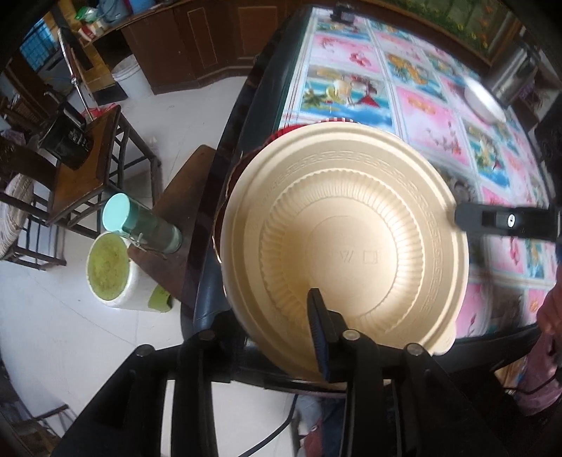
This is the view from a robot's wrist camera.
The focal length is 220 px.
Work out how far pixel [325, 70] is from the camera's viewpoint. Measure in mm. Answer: 249 mm
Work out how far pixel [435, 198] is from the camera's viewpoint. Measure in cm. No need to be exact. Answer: 11 cm
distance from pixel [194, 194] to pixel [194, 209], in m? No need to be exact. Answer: 0.04 m
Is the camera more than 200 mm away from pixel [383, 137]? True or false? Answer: False
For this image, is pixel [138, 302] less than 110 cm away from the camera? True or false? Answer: True
